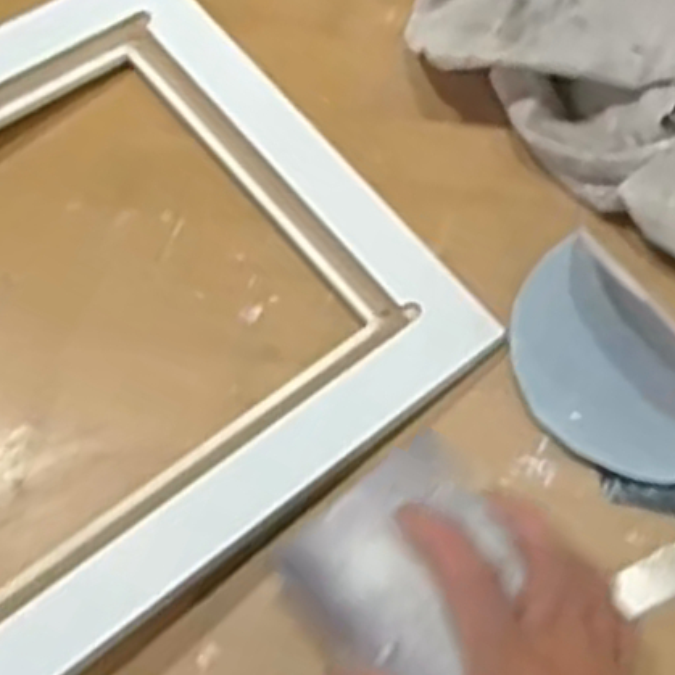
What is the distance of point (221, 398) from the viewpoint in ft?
1.615

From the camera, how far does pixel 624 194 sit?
1.584ft

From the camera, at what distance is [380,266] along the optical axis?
0.499 meters

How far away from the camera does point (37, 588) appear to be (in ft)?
1.429

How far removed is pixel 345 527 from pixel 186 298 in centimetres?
14.2

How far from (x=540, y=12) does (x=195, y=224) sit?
0.588 ft

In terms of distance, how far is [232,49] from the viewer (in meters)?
0.539

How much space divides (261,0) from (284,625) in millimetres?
283

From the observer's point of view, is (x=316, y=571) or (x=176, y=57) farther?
(x=176, y=57)

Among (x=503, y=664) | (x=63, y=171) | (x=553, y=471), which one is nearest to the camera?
(x=503, y=664)

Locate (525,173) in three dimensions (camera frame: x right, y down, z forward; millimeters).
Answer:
(84, -73, 515)

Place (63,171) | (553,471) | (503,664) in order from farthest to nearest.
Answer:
(63,171)
(553,471)
(503,664)

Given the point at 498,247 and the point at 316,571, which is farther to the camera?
the point at 498,247

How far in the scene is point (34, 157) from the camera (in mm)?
529

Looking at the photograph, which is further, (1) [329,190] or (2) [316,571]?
(1) [329,190]

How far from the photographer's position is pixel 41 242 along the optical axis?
51.8 centimetres

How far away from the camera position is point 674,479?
18.13 inches

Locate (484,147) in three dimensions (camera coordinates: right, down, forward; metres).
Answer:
(0.066, -0.086, 0.522)

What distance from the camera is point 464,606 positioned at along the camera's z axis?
390 millimetres

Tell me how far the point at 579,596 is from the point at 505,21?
0.833ft

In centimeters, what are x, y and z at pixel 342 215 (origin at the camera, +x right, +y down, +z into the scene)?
(0.2, -5.3, 51.2)

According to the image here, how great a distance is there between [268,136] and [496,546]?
0.707ft
